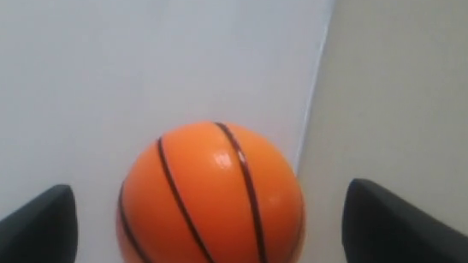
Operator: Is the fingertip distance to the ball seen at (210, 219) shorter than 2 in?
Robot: Yes
